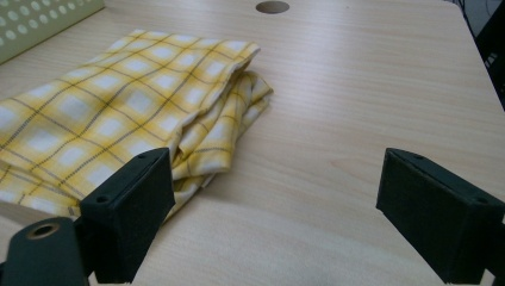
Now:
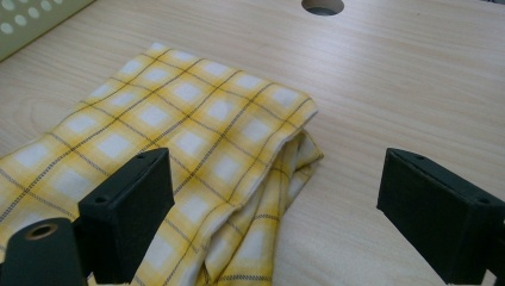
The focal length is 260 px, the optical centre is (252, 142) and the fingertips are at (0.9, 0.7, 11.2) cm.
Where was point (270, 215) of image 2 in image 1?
[229, 115]
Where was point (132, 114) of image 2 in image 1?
[120, 65]
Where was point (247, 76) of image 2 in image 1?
[208, 39]
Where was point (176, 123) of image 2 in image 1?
[154, 70]
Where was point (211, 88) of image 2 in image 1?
[181, 49]
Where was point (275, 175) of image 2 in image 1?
[232, 96]
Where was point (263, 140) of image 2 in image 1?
[220, 72]
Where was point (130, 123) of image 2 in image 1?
[118, 69]
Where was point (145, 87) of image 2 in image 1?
[130, 51]
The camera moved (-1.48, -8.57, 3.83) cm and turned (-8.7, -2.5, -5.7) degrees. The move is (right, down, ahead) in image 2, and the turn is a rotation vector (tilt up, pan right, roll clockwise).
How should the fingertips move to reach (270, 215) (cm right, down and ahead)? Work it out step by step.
Match in image 1: (229, 115)
Lens distortion: small
Without the rotation = (229, 115) rotated by (8.7, 2.5, 5.7) degrees = (245, 73)
Shift in y = 73 - 215 = -142 px
Pixels from centre = 73 - 142 = -69 px
Depth = (focal length * move down - pixels from centre * move ahead) / shift = (260 * (-8.57) - (-69) * 3.83) / (-142) = (-2228.2 - (-264.27)) / (-142) = -1963.93 / (-142) = 13.8 cm
Right of the camera = (x - centre x) * depth / focal length = (270 - 252) * 13.8 / 260 = 1.0 cm
Down from the camera = (y - centre y) * depth / focal length = (215 - 142) * 13.8 / 260 = 3.9 cm
Offset = (right, down, depth) - fingertips = (1.0, 3.9, 13.8) - (0.9, 0.7, 11.2) = (0.1, 3.2, 2.6) cm
Between the fingers? no
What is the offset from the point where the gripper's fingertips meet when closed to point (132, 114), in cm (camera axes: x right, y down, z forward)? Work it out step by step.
Match in image 1: (120, 65)
Lens distortion: small
Without the rotation = (120, 65) rotated by (8.7, 2.5, 5.7) degrees = (137, 9)
Shift in y = 9 - 114 = -105 px
Pixels from centre = 9 - 142 = -133 px
Depth = (focal length * move down - pixels from centre * move ahead) / shift = (260 * (-8.57) - (-133) * 3.83) / (-105) = (-2228.2 - (-509.39)) / (-105) = -1718.81 / (-105) = 16.4 cm
Right of the camera = (x - centre x) * depth / focal length = (132 - 252) * 16.4 / 260 = -7.6 cm
Down from the camera = (y - centre y) * depth / focal length = (114 - 142) * 16.4 / 260 = -1.8 cm
Offset = (right, down, depth) - fingertips = (-7.6, -1.8, 16.4) - (0.9, 0.7, 11.2) = (-8.5, -2.5, 5.2) cm
Between the fingers? no
